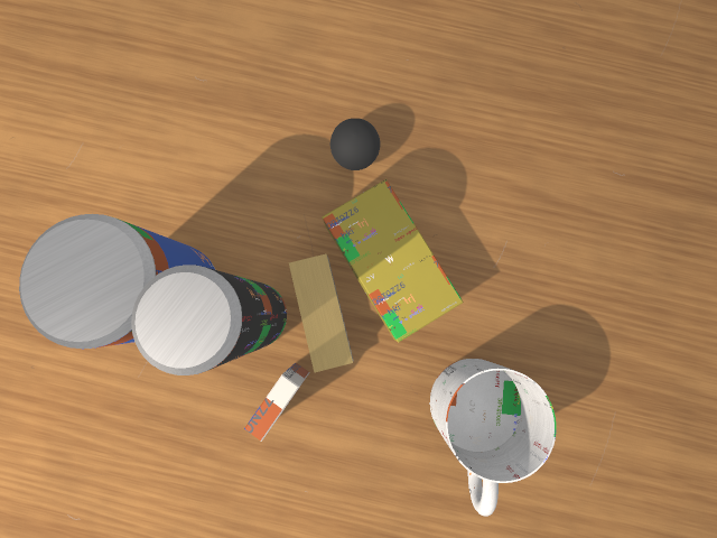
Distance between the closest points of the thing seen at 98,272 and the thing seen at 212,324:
0.5 centimetres
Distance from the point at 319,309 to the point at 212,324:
12.1 centimetres
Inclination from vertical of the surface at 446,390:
1°
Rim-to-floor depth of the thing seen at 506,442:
5.0 centimetres
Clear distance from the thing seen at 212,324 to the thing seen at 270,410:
2.3 centimetres
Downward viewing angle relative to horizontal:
84°
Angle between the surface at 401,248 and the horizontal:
0°
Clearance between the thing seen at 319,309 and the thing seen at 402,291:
1.1 centimetres
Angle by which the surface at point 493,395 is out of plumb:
90°
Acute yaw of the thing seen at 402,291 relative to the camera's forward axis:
35°
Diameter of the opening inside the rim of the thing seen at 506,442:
6.9 centimetres
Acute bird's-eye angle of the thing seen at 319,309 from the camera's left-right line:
76°
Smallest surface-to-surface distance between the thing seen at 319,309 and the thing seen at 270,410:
0.6 centimetres
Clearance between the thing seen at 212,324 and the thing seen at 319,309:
1.2 centimetres
